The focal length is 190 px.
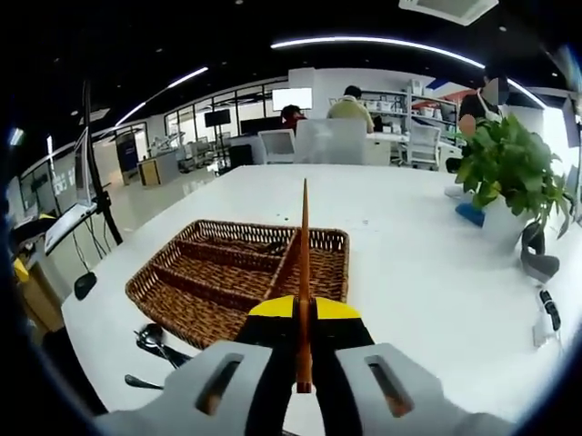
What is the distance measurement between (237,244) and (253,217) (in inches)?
5.31

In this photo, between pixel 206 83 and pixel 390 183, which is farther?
pixel 206 83

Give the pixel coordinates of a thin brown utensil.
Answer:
(304, 235)

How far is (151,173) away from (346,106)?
4.889 metres

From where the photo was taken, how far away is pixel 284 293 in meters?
0.277

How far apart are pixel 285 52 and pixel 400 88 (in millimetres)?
3092

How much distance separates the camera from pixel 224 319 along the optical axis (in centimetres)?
23.2

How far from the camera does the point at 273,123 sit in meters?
4.455

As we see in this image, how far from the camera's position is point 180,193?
3303 millimetres

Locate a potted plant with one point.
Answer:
[509, 173]

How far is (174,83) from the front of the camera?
3.100m

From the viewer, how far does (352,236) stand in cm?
42.0

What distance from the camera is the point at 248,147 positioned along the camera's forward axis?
4.396m

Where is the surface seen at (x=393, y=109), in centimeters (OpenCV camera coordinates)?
(222.1, -247.1, 377.2)

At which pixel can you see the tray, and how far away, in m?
(228, 272), 0.320 m

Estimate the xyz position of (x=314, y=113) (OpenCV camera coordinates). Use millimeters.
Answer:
(338, -2569, 4525)

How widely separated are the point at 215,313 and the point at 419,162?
285.8cm

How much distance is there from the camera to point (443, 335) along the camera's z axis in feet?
0.565

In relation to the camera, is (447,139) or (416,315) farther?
(447,139)

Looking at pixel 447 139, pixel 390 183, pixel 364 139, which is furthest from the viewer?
pixel 447 139
